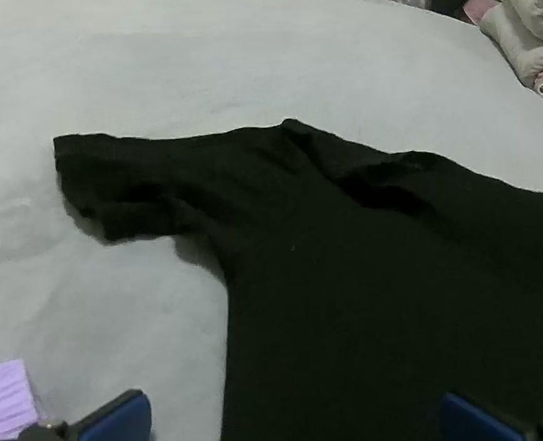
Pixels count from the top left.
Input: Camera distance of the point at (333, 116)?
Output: Estimated at 421 mm.
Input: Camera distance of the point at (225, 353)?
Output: Estimated at 196 mm.
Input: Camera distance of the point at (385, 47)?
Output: Estimated at 698 mm.
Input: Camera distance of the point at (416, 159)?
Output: Estimated at 359 mm.
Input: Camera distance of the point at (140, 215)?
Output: Estimated at 251 mm.
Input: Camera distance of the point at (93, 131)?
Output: Estimated at 334 mm.
